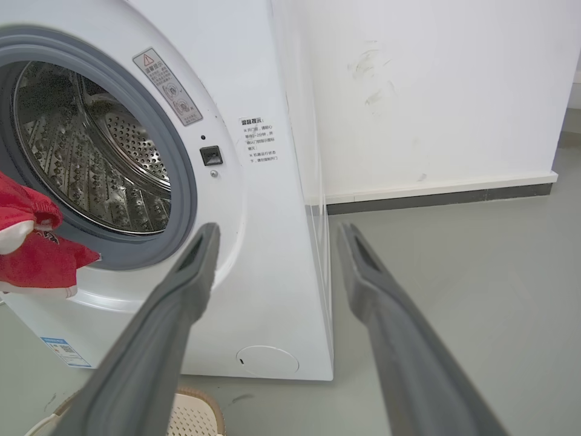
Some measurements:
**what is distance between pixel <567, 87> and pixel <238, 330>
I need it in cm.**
Close to 97.1 centimeters.

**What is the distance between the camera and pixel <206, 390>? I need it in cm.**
59.3 centimeters, roughly.

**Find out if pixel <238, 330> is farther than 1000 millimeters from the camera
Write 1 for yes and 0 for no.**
0

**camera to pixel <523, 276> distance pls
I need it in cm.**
Around 70.1 centimeters.

